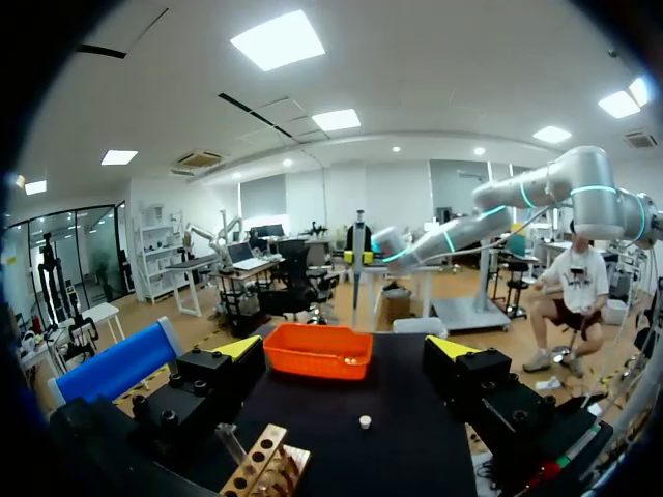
Question: How far is the spot at <238, 162> from where the picture was taken? Roughly is fine.
Answer: About 3.9 metres

Question: How far off is the spot at <290, 243> from whoever took this picture? Roughly is fine.
Answer: About 4.1 metres

Question: Based on this photo, what's the distance between the stopper near <365, 422> and the orange tray near <318, 364>? Roughly is fine.
Answer: About 0.2 metres

Question: Please give distance of the spot at <390, 192> from the spot at <305, 178>. Roughly is fine.
Answer: About 2.2 metres

